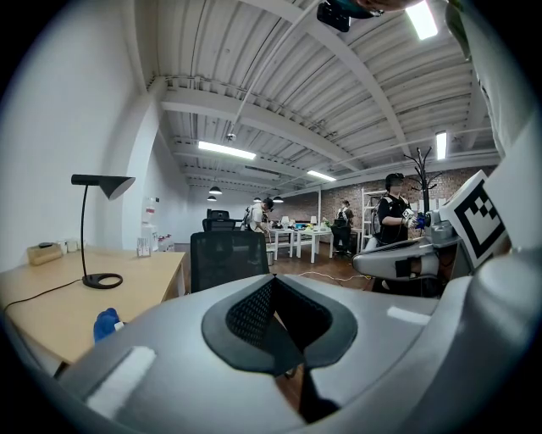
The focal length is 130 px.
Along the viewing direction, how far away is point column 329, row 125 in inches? about 87.4 in
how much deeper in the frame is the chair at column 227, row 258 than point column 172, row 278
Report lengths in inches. about 9.1 in
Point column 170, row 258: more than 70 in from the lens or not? no
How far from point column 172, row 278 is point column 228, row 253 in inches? about 13.9 in
